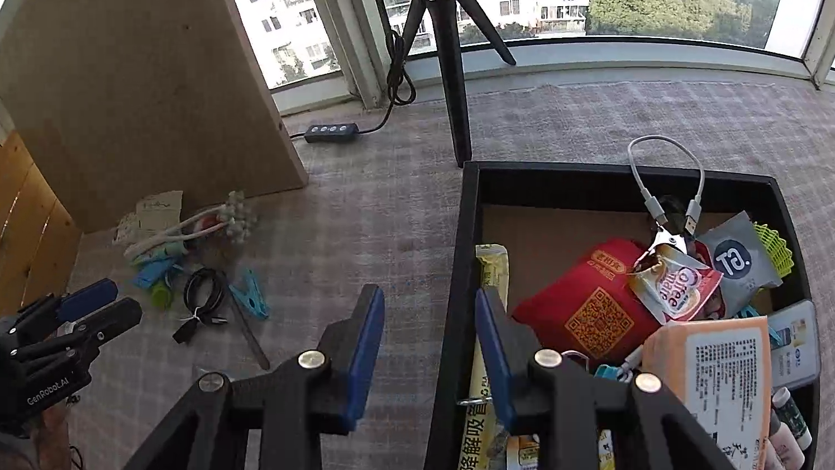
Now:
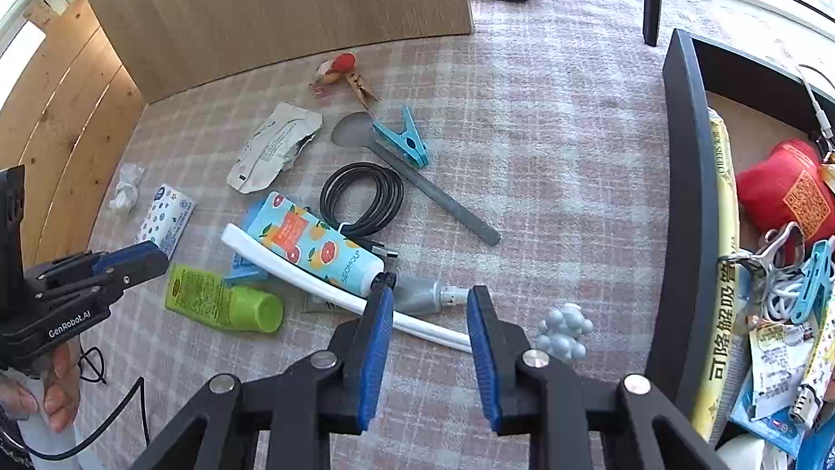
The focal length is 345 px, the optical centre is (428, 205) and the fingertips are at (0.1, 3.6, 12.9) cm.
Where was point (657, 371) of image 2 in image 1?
out of view
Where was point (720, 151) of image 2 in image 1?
[494, 287]
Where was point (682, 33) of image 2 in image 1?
[470, 165]
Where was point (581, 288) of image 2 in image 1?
[372, 413]
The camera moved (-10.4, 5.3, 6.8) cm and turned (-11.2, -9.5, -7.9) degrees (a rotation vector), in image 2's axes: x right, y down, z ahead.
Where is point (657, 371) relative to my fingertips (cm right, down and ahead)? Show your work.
In image 1: out of view, so can't triangulate
Estimated depth ≈ 12.6 cm
Right of the camera ≈ 11.2 cm
Down from the camera ≈ 8.1 cm
Offset = (right, down, depth) − fingertips = (11.2, 8.1, 12.6) − (0.1, 3.6, 12.9) = (11.1, 4.5, -0.3) cm
Is that point where the fingertips would close? no
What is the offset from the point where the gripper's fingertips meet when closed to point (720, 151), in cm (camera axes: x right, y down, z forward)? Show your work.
In image 1: (494, 287)
Lens distortion: too large to triangulate
Estimated depth ≈ 14.8 cm
Right of the camera ≈ 17.3 cm
Down from the camera ≈ -3.2 cm
Offset = (right, down, depth) − fingertips = (17.3, -3.2, 14.8) − (0.1, 3.6, 12.9) = (17.2, -6.8, 1.9) cm
Is that point where the fingertips would close? no
